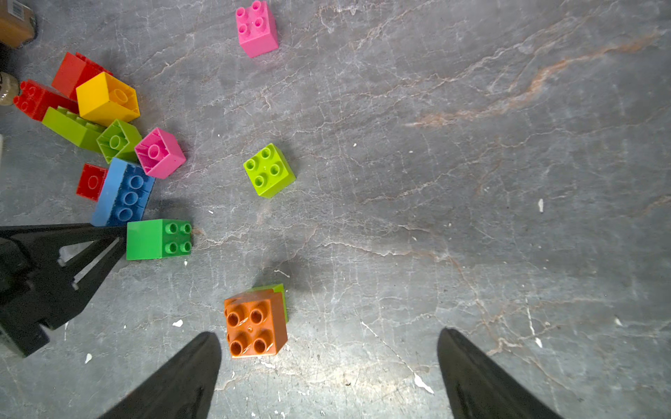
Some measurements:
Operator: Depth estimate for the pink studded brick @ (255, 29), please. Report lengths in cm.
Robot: 21.5 cm
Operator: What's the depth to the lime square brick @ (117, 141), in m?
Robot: 0.242 m
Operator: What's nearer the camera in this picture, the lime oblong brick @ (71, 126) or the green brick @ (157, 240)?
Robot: the green brick
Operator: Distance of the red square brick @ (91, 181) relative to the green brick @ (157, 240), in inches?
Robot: 4.5 in
